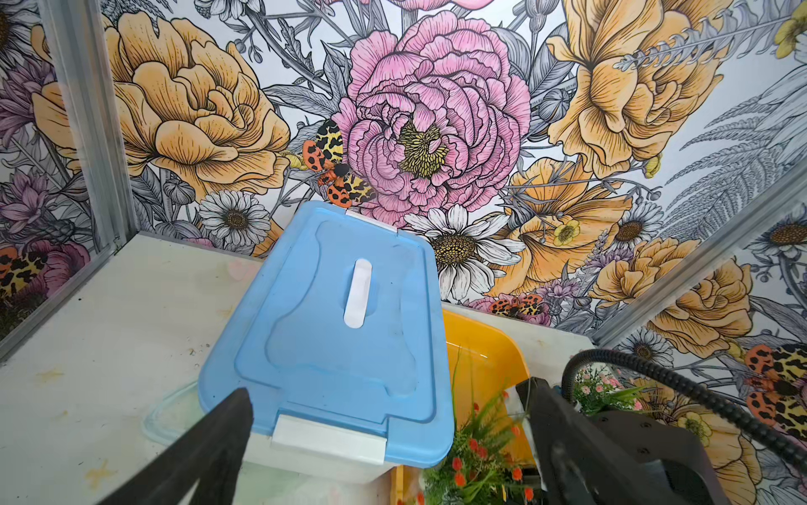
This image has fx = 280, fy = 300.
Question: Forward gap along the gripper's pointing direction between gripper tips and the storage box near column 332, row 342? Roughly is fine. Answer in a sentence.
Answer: Only counting the approach direction, the storage box near column 332, row 342 is forward of the fingertip plane by 16 cm.

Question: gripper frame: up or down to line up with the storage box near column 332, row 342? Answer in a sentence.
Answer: To aim directly at the storage box near column 332, row 342, the end effector must shift, in its own frame, down.

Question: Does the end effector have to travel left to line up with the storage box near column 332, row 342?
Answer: yes

